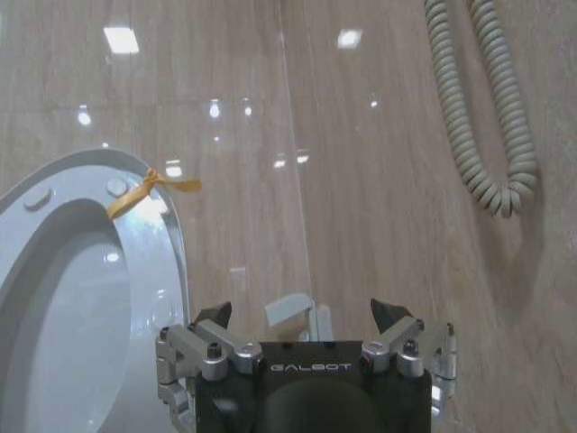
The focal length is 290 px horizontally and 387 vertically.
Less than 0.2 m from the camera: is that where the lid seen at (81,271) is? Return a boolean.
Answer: false
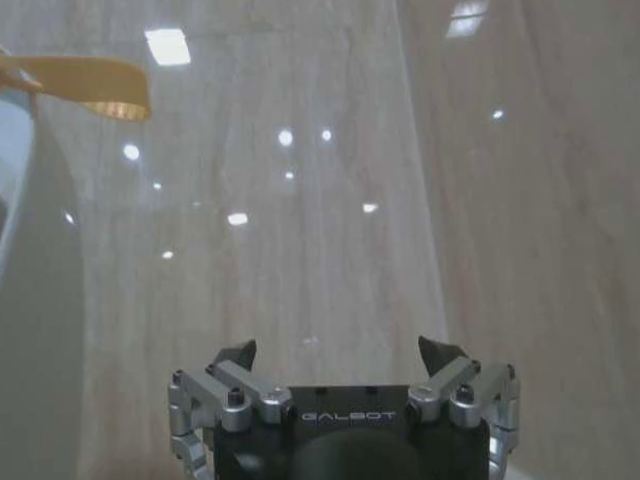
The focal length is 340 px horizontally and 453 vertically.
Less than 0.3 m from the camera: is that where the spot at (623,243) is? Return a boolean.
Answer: true
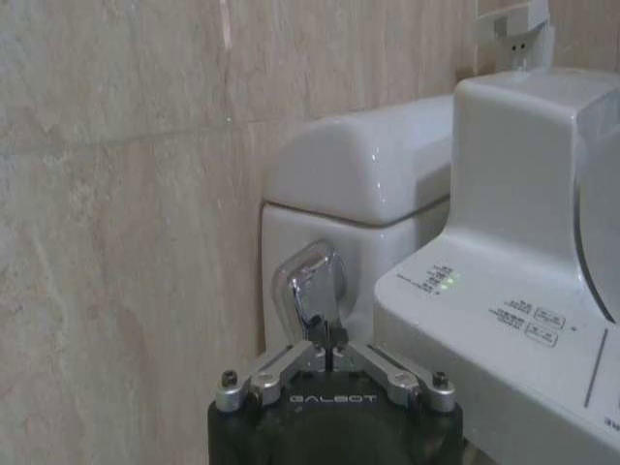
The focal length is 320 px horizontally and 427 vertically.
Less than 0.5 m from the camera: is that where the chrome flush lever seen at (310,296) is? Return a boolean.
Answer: true
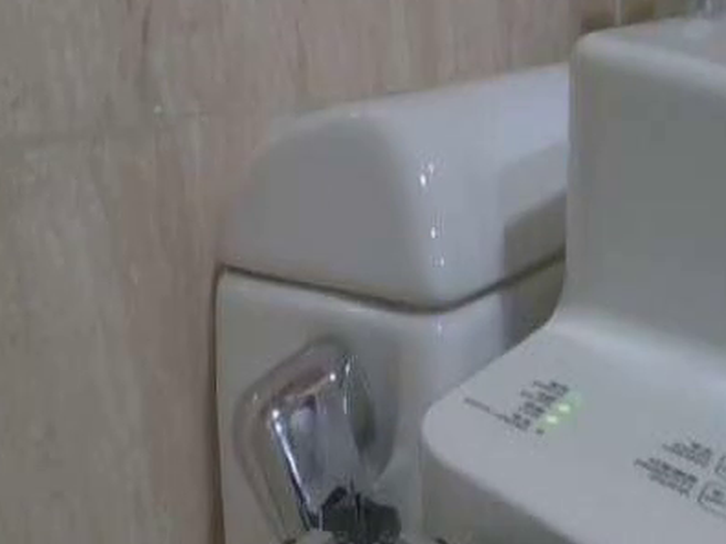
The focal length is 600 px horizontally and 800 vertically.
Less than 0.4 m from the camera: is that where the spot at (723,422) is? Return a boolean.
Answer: true
